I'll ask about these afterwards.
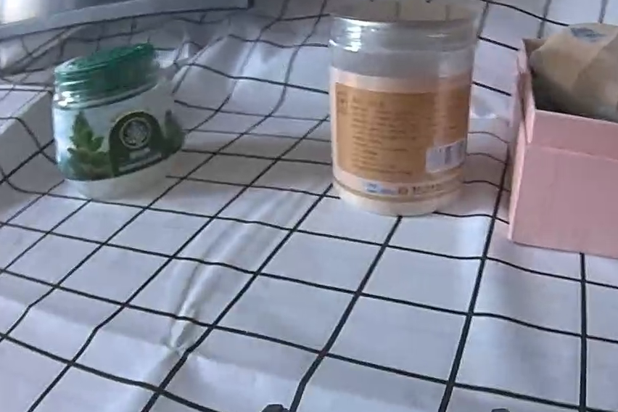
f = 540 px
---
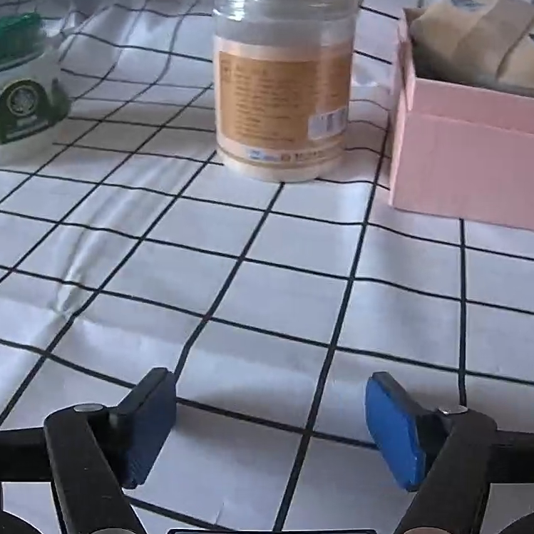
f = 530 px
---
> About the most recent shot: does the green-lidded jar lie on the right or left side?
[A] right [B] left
B
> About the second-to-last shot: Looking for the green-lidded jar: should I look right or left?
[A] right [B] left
B
